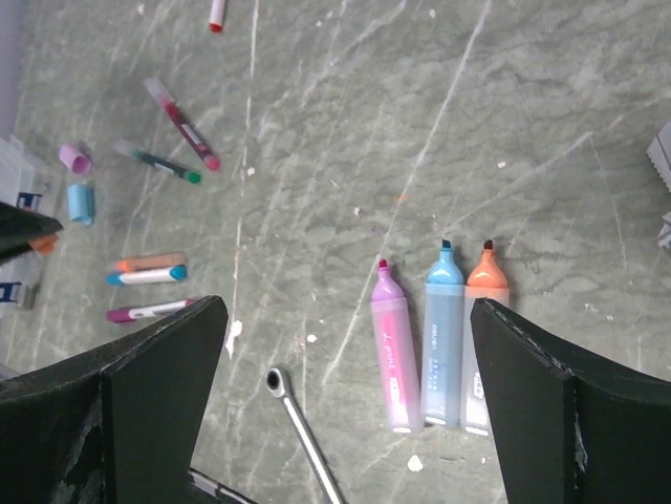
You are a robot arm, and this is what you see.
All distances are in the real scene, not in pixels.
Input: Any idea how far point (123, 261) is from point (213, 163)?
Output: 156 millimetres
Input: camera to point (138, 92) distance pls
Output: 479 millimetres
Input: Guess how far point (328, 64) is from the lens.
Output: 324 millimetres
